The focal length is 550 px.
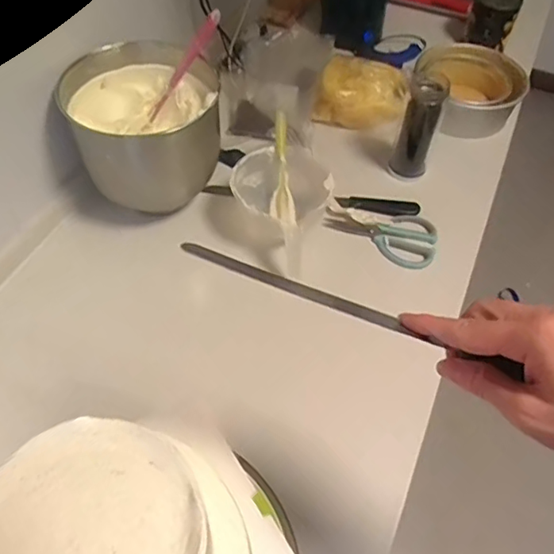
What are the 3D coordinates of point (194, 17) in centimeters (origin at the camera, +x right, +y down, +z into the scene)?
(-15.6, -49.4, 105.3)

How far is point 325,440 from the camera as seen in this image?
2.291ft

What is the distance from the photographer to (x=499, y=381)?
1.095 ft

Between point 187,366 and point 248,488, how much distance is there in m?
0.223

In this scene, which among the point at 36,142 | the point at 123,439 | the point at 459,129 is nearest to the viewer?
the point at 123,439

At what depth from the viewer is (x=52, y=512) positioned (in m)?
0.354

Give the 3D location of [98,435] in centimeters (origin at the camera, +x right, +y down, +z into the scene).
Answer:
(-12.4, 10.9, 38.3)

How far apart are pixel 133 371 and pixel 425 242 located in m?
0.495

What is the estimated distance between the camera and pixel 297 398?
704mm

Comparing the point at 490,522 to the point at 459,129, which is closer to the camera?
the point at 459,129

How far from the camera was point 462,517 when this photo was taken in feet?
4.721

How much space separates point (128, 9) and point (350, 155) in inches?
19.20

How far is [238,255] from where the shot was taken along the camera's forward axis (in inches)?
34.58

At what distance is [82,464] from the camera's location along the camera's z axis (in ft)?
1.220

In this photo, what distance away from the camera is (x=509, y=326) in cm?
32.3

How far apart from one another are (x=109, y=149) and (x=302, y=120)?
1.303 feet

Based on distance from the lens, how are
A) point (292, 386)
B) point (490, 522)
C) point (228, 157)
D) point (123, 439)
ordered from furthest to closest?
point (490, 522), point (228, 157), point (292, 386), point (123, 439)

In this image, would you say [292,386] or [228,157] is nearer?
[292,386]

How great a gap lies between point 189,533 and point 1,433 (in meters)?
0.459

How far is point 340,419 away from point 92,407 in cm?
32.0

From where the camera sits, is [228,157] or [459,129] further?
[459,129]

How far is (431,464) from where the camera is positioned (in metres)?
1.448

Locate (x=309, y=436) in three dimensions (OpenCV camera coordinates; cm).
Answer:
(4.1, 20.1, 70.1)
